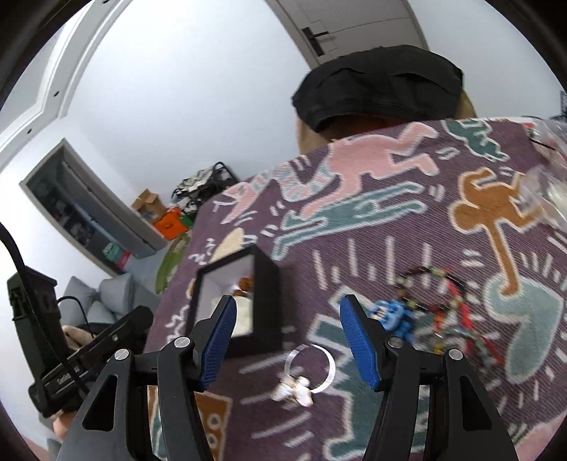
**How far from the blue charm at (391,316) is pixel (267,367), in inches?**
5.6 inches.

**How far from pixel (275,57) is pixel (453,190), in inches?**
58.7 inches.

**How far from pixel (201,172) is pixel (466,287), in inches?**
75.9 inches.

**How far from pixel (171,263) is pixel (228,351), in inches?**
89.9 inches.

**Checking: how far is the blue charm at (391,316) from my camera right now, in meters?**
0.165 meters.

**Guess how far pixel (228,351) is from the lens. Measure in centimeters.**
22.3 centimeters.

